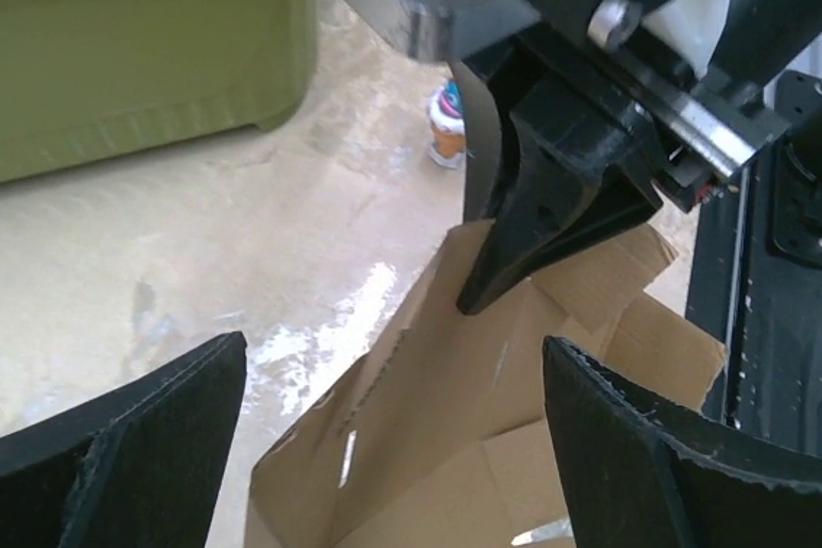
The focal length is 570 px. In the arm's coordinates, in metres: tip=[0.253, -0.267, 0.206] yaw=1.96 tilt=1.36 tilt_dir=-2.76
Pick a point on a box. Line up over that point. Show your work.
Box: pixel (411, 489)
Spot straight below the gripper: (387, 394)
Offset right in the picture ≈ 0.017 m
Offset up in the picture ≈ -0.012 m
Picture right, in the arm's axes = (cos(yaw), sin(yaw)) = (cos(1.96), sin(1.96)) = (-0.379, 0.925)
Picture up, in the arm's axes = (-sin(yaw), cos(yaw)) = (-0.925, -0.379)
Move = offset right × picture right + offset up × picture up = 0.017 × (-0.379, 0.925) + (-0.012) × (-0.925, -0.379) = (0.005, 0.020) m
New position = tip + move = (0.253, -0.267) + (0.005, 0.020) = (0.258, -0.247) m
Length of the move = √(0.005² + 0.020²) = 0.021 m
Lined up before the move (within 0.02 m)? 0.021 ≥ 0.02, so no
